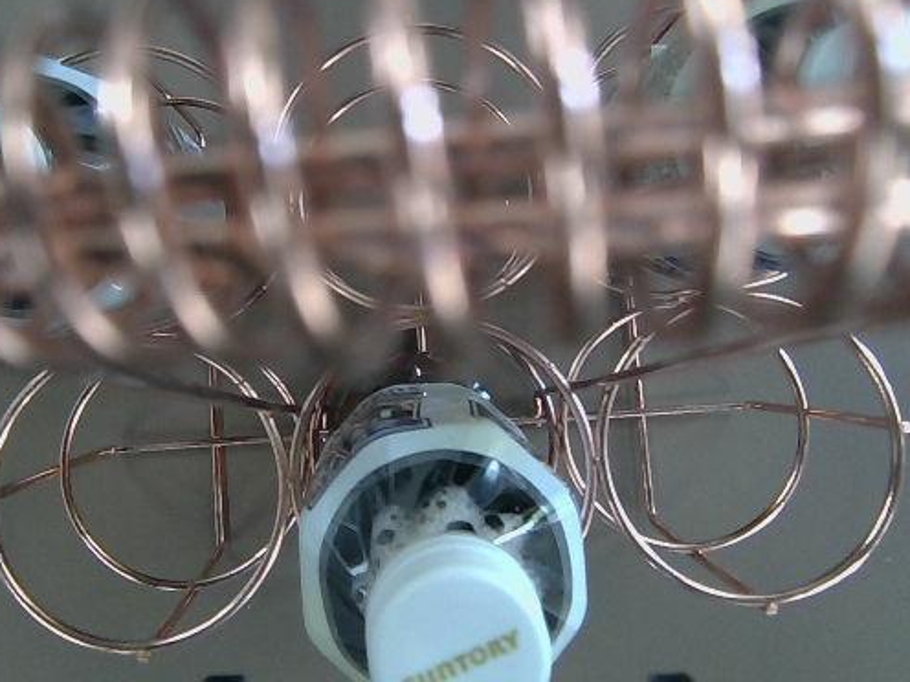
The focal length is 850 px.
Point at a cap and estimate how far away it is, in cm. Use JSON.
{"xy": [459, 626], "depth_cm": 13.7}
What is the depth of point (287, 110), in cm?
36.5
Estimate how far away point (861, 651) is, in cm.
34.9
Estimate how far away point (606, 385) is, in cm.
35.3
